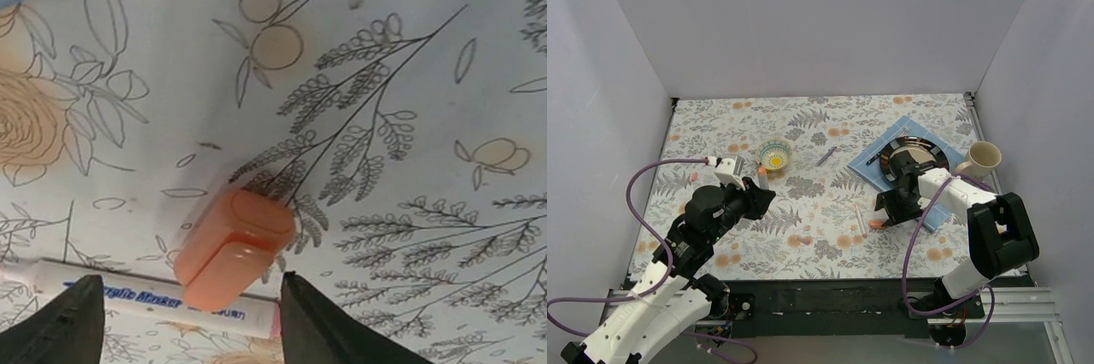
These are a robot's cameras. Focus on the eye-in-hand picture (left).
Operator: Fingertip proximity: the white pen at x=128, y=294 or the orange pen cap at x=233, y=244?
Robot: the orange pen cap
